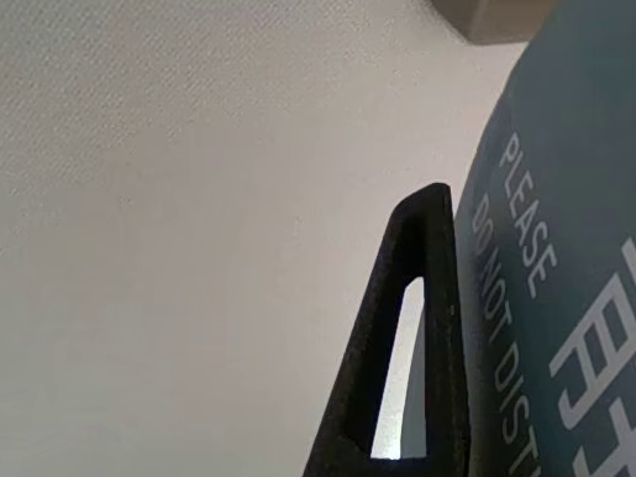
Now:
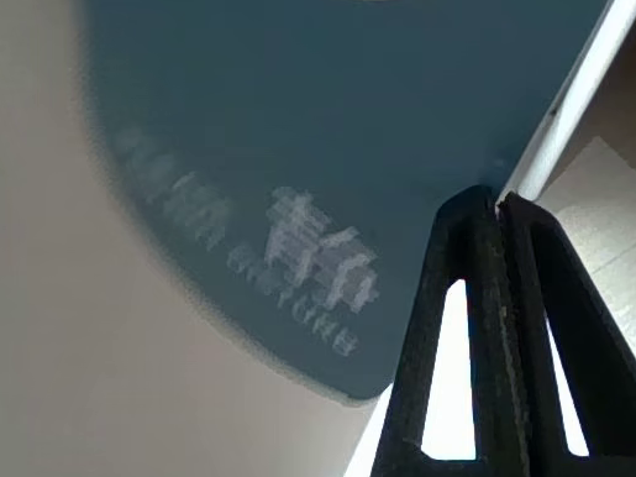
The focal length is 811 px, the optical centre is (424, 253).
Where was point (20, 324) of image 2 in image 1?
[144, 218]
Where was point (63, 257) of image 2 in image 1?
[199, 143]
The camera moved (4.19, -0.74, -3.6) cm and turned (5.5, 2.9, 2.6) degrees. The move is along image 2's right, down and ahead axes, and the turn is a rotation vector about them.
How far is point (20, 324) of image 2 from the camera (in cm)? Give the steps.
Same point in image 1: (144, 218)
Lens distortion: small
With the camera's turn undone = (144, 218) rotated by (-5.5, -2.9, -2.6) degrees = (97, 310)
Parallax in x = 97 - 20 = 77 px
Pixels from centre = 97 - 424 = -327 px
Depth = (focal length * move right - pixels from centre * move ahead) / parallax = (811 * 4.19 - (-327) * (-3.6)) / 77 = (3398.09 - 1177.2) / 77 = 2220.89 / 77 = 28.8 cm
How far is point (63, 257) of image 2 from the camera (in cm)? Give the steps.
Same point in image 1: (199, 143)
Lens distortion: small
With the camera's turn undone = (199, 143) rotated by (-5.5, -2.9, -2.6) degrees = (153, 232)
Parallax in x = 153 - 63 = 90 px
Pixels from centre = 153 - 424 = -271 px
Depth = (focal length * move right - pixels from centre * move ahead) / parallax = (811 * 4.19 - (-271) * (-3.6)) / 90 = (3398.09 - 975.6) / 90 = 2422.49 / 90 = 26.9 cm
